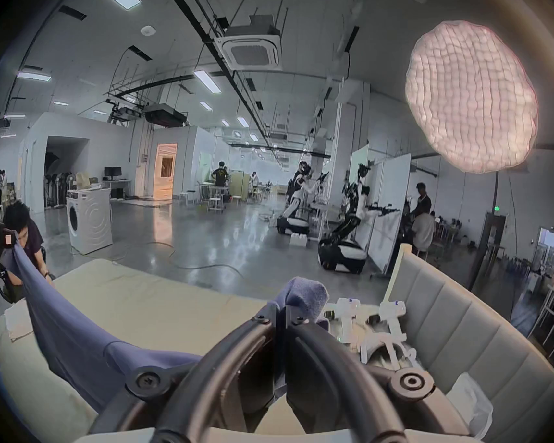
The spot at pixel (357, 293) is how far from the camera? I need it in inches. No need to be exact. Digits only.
75

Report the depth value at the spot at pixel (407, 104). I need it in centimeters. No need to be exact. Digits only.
475

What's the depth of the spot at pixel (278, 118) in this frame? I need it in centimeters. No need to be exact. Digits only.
681

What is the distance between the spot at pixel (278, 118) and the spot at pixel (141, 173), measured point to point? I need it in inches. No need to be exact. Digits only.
234

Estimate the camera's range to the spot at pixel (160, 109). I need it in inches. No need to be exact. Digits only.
184

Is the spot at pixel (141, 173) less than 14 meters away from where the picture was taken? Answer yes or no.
yes

